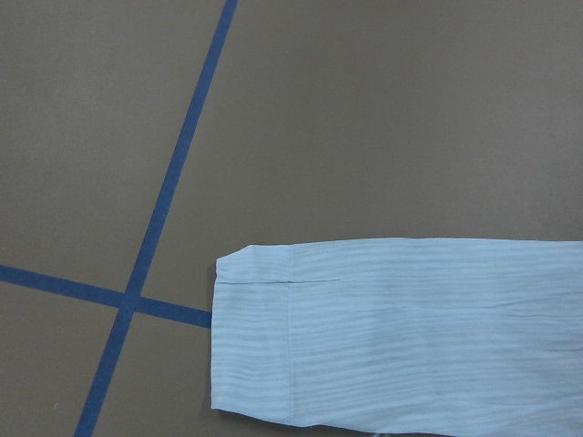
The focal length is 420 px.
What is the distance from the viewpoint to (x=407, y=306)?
0.918 feet

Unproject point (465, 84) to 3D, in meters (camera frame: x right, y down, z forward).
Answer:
(0.143, -0.113, 0.348)

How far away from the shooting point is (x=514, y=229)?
30.6 cm

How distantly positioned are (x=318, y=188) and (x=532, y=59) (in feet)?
0.747

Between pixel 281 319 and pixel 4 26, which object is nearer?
pixel 281 319

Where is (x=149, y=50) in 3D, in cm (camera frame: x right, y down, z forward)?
(-11.4, -13.6, 33.8)

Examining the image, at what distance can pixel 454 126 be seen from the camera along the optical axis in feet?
1.092

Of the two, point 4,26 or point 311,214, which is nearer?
point 311,214

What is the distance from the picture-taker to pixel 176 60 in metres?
0.337

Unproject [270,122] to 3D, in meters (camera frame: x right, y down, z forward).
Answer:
(-0.017, -0.075, 0.323)

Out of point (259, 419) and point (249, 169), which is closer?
point (259, 419)

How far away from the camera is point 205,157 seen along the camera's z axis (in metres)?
0.309

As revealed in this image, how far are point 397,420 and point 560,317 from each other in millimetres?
133

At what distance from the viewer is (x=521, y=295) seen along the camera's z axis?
0.945ft

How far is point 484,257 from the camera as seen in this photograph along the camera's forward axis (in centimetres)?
29.6

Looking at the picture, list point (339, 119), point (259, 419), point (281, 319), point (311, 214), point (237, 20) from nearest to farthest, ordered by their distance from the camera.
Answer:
point (259, 419)
point (281, 319)
point (311, 214)
point (339, 119)
point (237, 20)

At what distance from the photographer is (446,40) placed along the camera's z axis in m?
0.363

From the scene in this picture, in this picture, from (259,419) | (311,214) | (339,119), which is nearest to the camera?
(259,419)

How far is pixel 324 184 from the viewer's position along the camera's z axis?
0.308 metres

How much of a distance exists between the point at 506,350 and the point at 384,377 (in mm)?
83

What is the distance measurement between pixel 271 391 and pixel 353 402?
1.96 inches

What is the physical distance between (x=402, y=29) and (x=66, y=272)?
0.324 meters

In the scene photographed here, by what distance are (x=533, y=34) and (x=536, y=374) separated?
0.951ft
